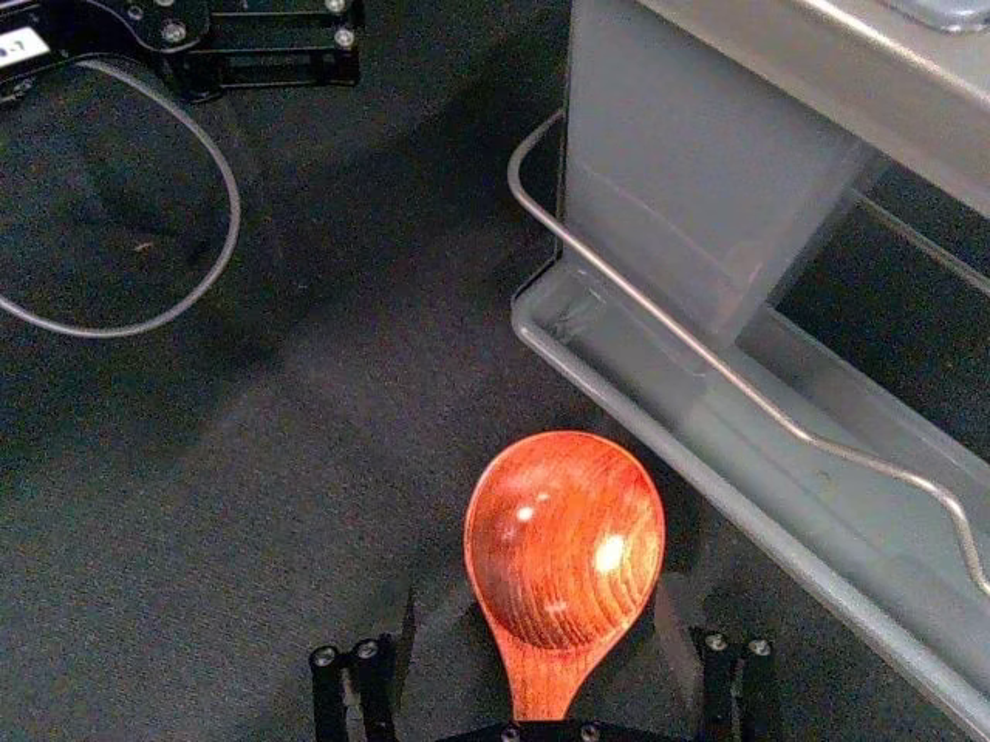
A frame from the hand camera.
How wide does the hand have to open to take the spoon, in cm? Somewhere near 5.9cm.
